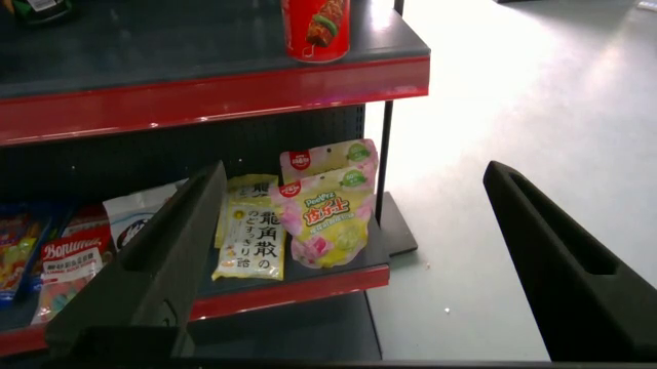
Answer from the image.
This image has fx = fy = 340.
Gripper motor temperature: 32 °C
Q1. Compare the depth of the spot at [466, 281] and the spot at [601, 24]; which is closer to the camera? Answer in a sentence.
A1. The spot at [466, 281] is closer to the camera.

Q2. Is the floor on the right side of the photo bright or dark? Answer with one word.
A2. Bright

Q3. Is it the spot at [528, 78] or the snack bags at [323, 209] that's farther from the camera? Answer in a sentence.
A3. That would be the spot at [528, 78].

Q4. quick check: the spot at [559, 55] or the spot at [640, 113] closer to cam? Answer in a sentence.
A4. Pretty sure it's the spot at [640, 113].

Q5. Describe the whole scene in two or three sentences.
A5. A dark shelving unit with red front edges holds several colourful packets on a lower shelf and a red can on the shelf above. Dark gripper fingers reach into the view from both sides. A pale, shiny floor fills the right side of the photo.

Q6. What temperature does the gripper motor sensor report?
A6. 32 °C

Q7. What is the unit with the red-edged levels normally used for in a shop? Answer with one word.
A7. Display

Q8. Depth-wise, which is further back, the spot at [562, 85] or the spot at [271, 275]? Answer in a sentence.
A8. The spot at [562, 85] is the farther one.

